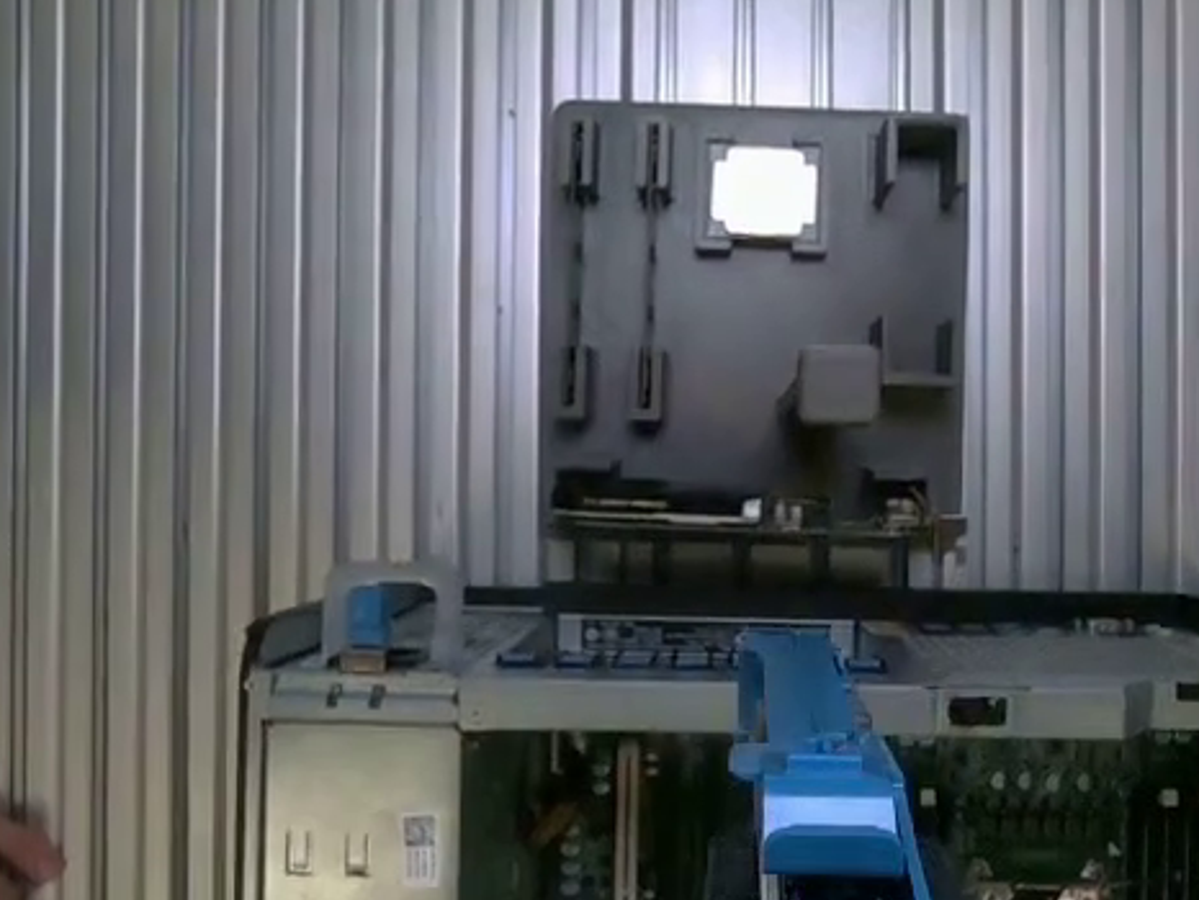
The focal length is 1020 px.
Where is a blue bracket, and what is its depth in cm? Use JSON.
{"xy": [842, 880], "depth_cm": 11.2}
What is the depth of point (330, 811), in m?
0.335
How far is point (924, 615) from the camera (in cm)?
48.7
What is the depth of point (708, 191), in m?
0.488
